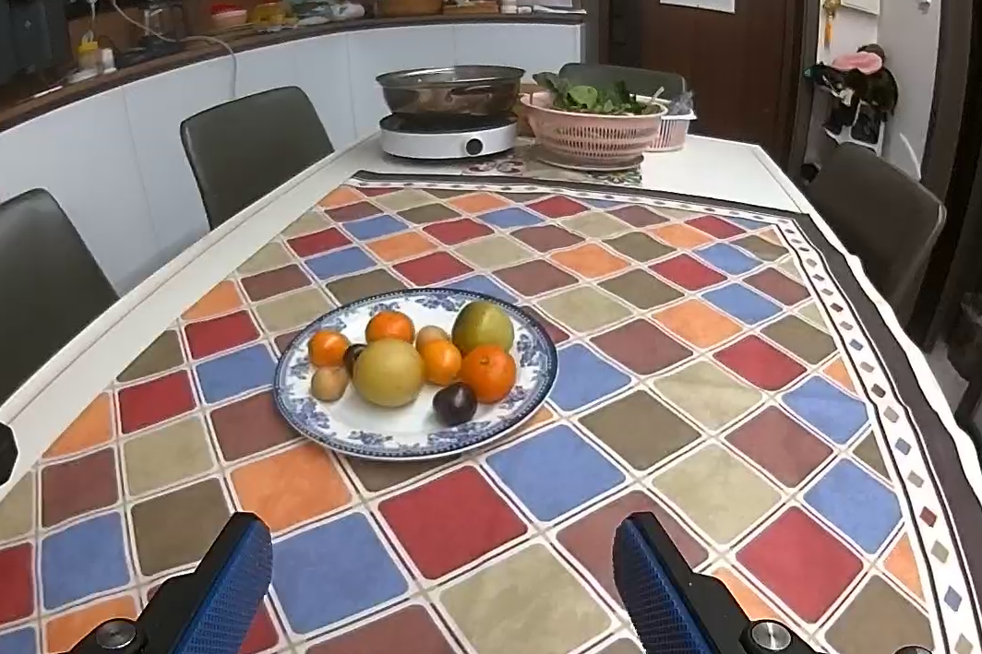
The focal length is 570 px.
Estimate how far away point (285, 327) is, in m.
0.517
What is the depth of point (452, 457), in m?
0.368
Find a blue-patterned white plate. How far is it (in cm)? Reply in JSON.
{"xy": [349, 426], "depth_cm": 38.7}
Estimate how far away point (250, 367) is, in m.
0.464
